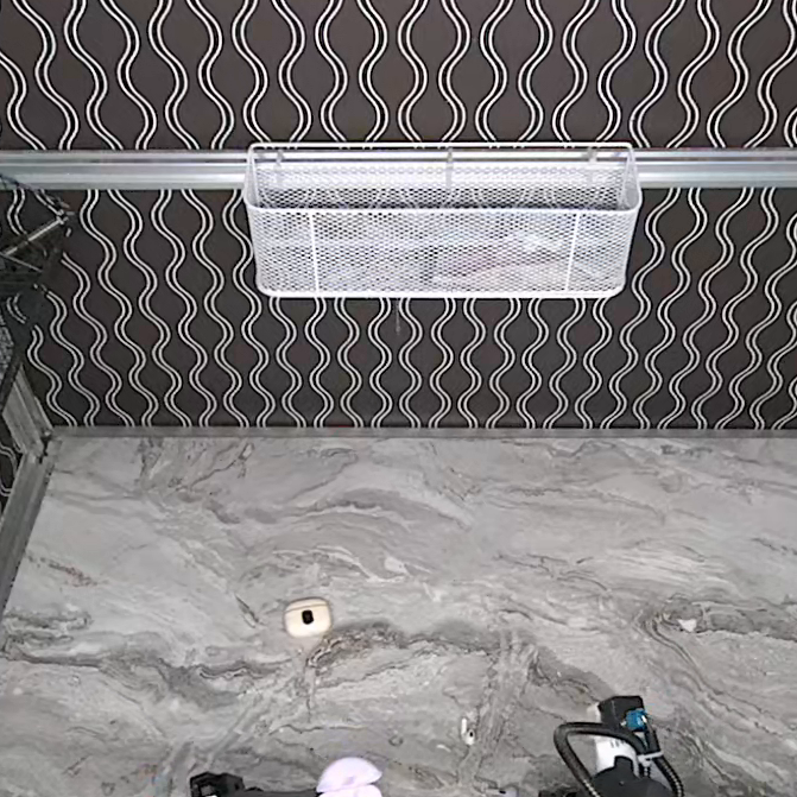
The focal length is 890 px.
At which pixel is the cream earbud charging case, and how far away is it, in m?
(304, 619), 1.017 m
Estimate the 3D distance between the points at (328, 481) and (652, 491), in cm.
43.1
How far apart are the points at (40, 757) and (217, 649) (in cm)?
21.5
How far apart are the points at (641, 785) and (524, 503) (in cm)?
58.1
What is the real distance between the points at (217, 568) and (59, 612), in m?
0.19
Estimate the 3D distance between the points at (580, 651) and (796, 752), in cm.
24.7
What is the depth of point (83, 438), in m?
1.25
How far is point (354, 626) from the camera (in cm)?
103.4
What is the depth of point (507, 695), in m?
0.98
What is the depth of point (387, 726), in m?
0.96
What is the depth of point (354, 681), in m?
0.99
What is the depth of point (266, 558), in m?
1.10
